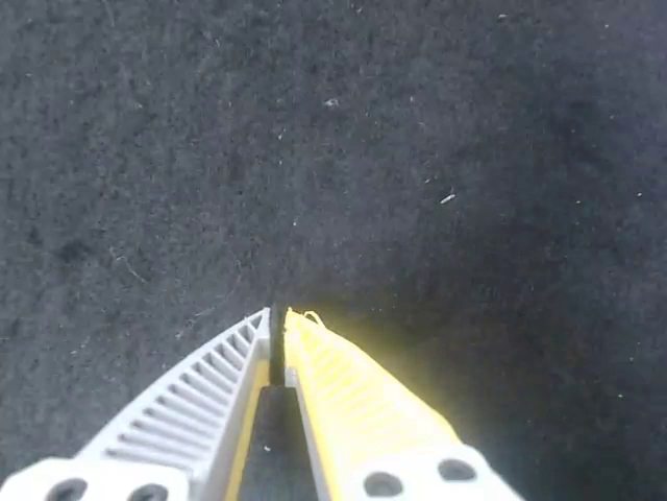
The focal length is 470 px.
### does the black worktop located at x=417, y=157 sit further than 60 mm away from the lens
Answer yes or no.
yes

### How far back from the lens is pixel x=140, y=332? Reply in plain English.
I'd say 145 mm.

### camera to pixel x=448, y=16 distance pls
Reply in plain English.
Around 157 mm.

### What depth does the camera see pixel x=507, y=415 at? Reply in plain English.
I'd estimate 138 mm.

### Is pixel x=99, y=373 less than 300 mm away from where the picture was taken? Answer yes or no.
yes

### Tell me the distance from the viewpoint to pixel x=251, y=92. Reply in plain English.
Depth: 155 mm.

